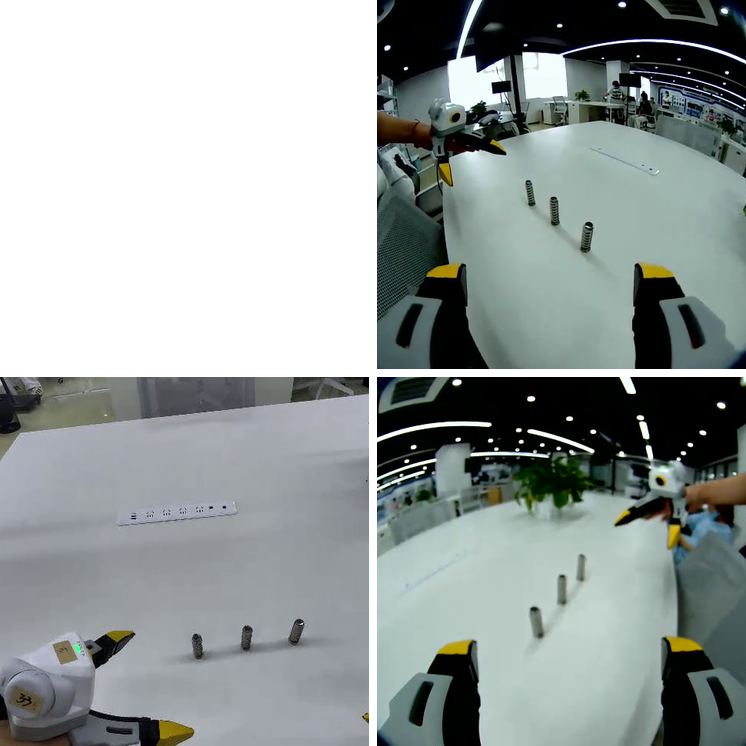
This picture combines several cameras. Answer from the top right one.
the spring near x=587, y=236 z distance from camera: 22.5 centimetres
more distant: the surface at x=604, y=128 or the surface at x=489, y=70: The surface at x=489, y=70
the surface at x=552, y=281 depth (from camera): 19.9 centimetres
